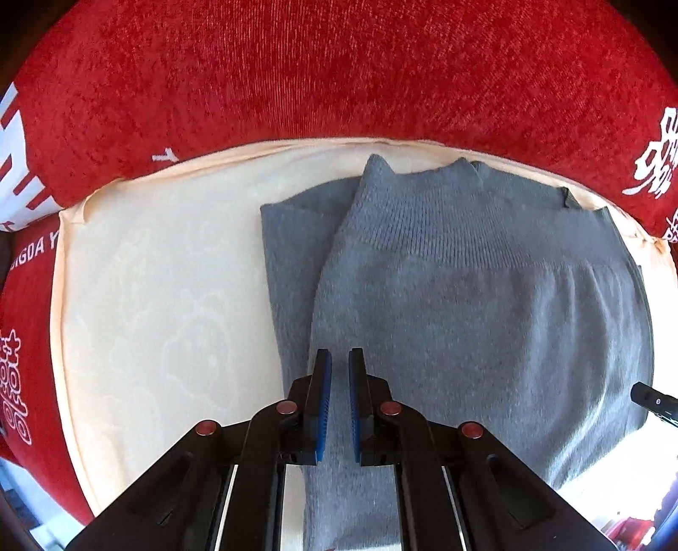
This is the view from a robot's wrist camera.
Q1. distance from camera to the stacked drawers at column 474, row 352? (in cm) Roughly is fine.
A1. not in frame

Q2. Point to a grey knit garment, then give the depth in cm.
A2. column 466, row 305, 16 cm

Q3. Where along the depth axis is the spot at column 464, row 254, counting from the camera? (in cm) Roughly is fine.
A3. 17

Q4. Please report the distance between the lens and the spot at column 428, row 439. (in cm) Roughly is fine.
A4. 6

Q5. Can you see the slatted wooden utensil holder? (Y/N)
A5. N

